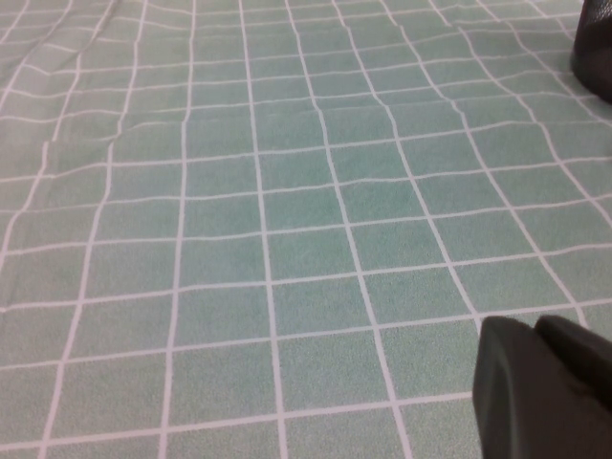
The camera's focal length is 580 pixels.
What's the z-distance of the surface at column 583, row 158 from the camera? [m] 0.371 meters
What depth does the camera see the surface at column 468, row 188 at? [m] 0.354 meters
Identify the one closer to the camera: the surface at column 297, row 126 or the surface at column 602, row 239. The surface at column 602, row 239
camera to the surface at column 448, row 76 distance pls
[m] 0.462 meters
Depth reading at the surface at column 313, row 55? [m] 0.505 meters
